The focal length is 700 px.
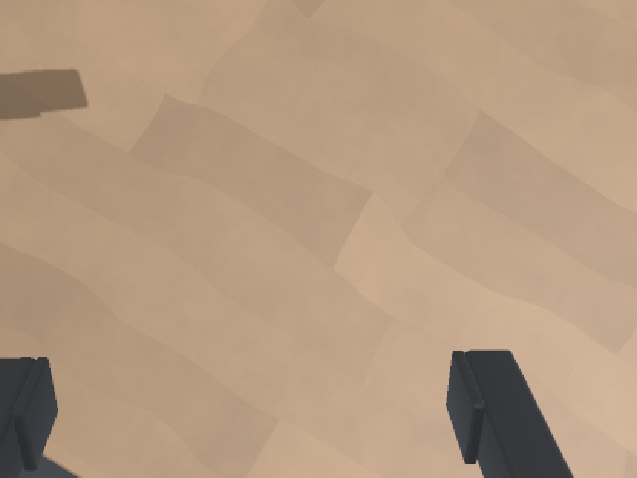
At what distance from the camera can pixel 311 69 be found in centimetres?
38.0

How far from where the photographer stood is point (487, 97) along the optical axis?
38.7cm

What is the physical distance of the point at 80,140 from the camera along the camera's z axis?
0.37 metres

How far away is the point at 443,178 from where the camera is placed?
385 millimetres

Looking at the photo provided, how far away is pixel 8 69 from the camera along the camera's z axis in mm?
369

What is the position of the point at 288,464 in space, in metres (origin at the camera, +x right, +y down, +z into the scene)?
(-0.017, 0.119, 0.379)

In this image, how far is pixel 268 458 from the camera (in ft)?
1.24

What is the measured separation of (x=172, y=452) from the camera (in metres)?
0.38

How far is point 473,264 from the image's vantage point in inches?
15.20

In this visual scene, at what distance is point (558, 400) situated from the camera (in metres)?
0.39

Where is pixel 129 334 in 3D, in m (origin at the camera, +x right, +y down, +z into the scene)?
(-0.102, 0.051, 0.373)
